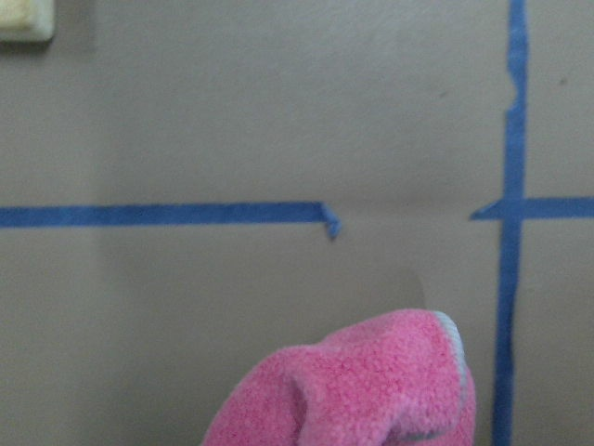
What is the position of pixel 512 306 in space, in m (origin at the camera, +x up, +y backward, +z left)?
(-0.040, -0.203, -0.101)

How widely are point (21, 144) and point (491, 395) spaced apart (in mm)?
250

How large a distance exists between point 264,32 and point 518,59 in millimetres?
116

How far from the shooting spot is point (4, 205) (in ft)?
0.653

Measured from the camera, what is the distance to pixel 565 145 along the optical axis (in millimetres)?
198

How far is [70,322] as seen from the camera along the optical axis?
20.3cm

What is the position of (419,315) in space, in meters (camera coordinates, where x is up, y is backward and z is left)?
(-0.035, -0.159, -0.045)

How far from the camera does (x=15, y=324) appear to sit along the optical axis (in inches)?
7.99

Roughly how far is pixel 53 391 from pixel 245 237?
0.390ft

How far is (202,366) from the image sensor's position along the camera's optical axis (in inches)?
8.04

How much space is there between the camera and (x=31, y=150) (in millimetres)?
197

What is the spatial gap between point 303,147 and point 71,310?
13.4cm

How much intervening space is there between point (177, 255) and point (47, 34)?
0.114 m

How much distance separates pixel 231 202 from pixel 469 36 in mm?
132

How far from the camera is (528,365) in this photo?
20.4 cm

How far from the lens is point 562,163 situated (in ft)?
0.651

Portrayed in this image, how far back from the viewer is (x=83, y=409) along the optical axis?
0.675ft

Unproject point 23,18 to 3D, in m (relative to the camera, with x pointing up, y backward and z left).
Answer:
(0.086, -0.180, 0.116)
